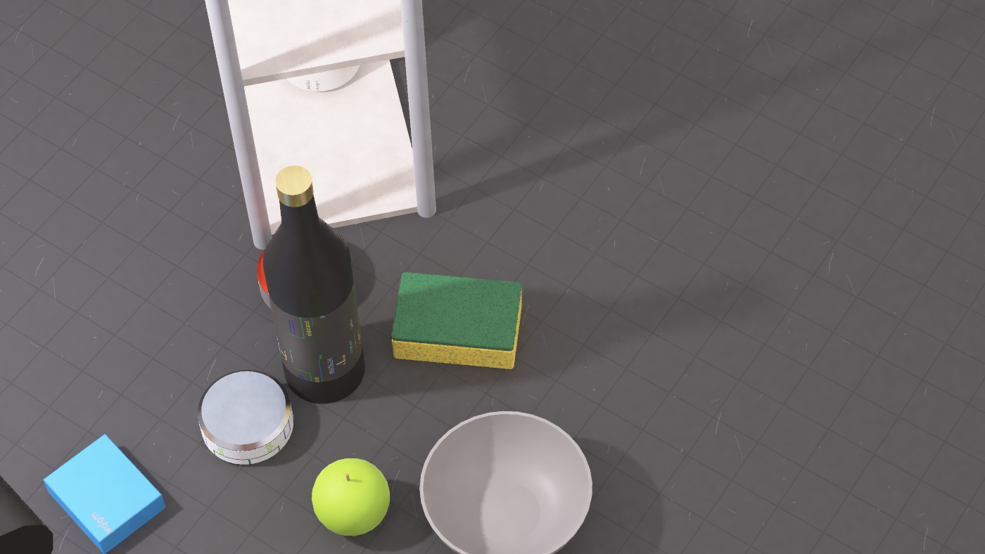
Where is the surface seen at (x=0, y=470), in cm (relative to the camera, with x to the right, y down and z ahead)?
(-45.0, 17.7, 188.3)

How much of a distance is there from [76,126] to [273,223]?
24.7 cm

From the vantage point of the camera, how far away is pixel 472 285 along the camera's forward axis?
6.361 ft

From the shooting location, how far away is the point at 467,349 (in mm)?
1911

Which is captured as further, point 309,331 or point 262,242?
point 262,242

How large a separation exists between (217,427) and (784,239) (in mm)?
579

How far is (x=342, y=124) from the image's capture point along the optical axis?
208.6cm

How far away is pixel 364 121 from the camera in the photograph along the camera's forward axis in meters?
2.087

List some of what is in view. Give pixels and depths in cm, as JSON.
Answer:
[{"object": "box", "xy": [104, 493], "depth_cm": 183.8}, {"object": "can", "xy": [245, 417], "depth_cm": 186.9}]

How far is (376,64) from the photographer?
83.78 inches

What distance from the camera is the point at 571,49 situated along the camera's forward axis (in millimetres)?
2146

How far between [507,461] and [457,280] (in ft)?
0.614

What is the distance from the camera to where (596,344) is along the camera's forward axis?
1.947 m

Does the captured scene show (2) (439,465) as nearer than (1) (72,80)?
Yes

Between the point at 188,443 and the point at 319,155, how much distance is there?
0.341m

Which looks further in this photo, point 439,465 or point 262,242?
point 262,242

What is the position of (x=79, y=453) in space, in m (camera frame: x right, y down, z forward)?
(-0.373, 0.160, 1.861)

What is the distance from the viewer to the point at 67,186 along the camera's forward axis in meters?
2.059
